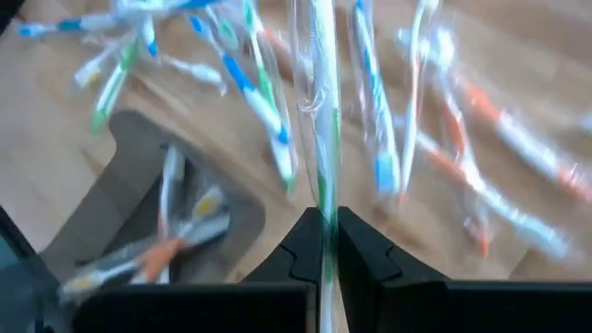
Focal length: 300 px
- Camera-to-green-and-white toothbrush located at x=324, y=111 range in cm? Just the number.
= 10.1
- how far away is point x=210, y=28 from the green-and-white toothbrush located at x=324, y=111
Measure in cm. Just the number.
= 25.7
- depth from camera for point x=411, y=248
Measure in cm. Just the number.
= 23.5
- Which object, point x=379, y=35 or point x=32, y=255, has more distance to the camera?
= point x=32, y=255
